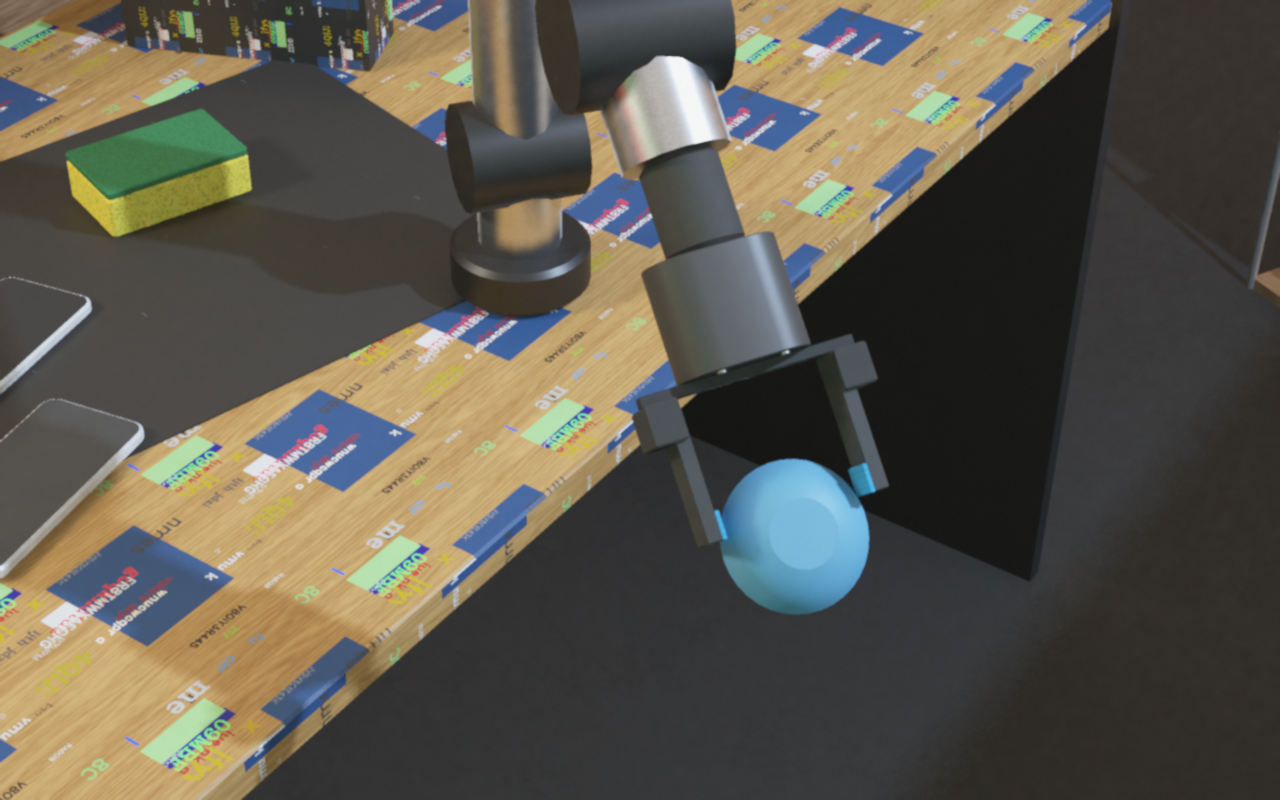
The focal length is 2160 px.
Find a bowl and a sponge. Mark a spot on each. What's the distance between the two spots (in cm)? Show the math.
Bowl: at (794, 536), depth ≈ 106.7 cm
Sponge: at (158, 172), depth ≈ 157.1 cm
Gap across the image ≈ 48.5 cm
Depth gap = 157.1 - 106.7 = 50.4 cm
Total distance = √(gap across the image² + depth gap²) = √(48.5² + 50.4²) = 69.9 cm
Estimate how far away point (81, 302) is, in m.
1.491
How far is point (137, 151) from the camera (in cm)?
159.4
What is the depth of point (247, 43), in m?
1.782
